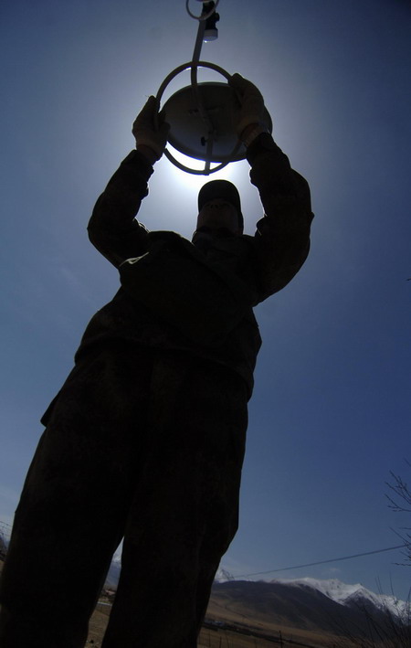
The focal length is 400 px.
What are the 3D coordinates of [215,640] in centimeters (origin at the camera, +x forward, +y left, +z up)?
(1741, -42, -1370)

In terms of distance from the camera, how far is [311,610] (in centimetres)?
7469

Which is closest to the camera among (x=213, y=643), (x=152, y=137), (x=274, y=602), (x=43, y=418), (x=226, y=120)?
(x=43, y=418)

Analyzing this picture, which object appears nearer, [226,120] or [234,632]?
[226,120]

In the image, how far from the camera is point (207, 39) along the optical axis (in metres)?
2.79

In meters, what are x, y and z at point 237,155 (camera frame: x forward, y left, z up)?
(2.93, -0.23, 1.23)

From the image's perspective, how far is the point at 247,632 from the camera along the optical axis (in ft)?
92.5

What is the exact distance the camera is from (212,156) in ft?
9.75

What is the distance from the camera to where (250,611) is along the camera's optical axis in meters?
69.2

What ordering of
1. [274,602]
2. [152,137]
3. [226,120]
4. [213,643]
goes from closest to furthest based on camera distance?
1. [152,137]
2. [226,120]
3. [213,643]
4. [274,602]

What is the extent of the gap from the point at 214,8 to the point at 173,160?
102cm

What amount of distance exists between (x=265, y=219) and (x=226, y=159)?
118cm

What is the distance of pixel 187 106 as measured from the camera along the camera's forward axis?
278 centimetres

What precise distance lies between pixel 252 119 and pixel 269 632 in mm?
54207

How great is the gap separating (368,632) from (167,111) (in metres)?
7.24

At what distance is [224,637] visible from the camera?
2038 cm

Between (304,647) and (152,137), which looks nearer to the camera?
(152,137)

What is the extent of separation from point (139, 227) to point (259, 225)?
2.16 ft

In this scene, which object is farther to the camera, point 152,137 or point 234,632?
point 234,632

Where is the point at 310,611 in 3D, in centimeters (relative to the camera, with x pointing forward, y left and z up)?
(7394, -1943, -5299)

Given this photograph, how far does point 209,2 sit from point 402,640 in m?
7.54

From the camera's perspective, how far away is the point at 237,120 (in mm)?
2234

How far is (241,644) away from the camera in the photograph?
63.7ft
